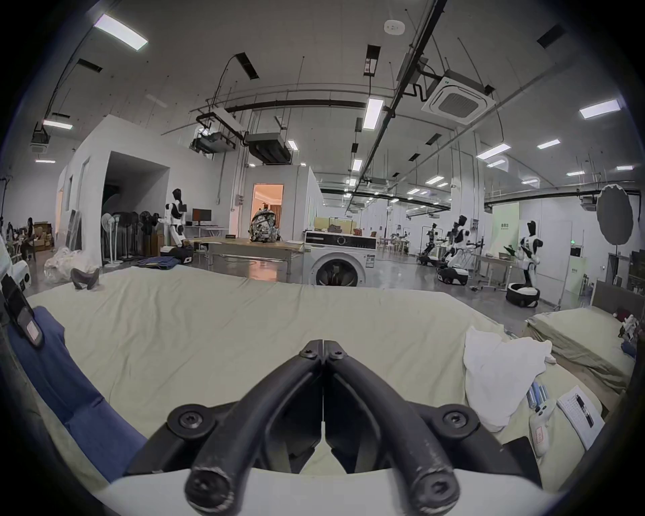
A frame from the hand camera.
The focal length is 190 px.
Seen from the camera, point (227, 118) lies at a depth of 329.6 centimetres.
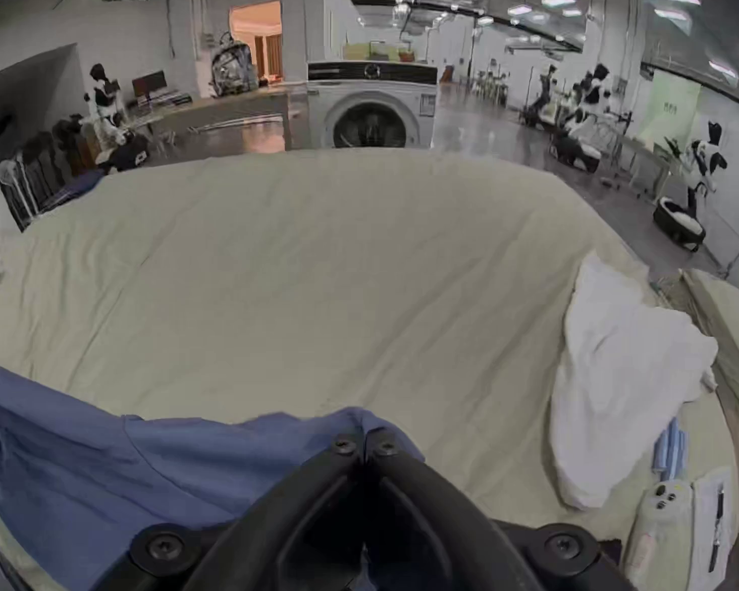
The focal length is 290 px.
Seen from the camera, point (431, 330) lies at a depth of 33.2 centimetres.
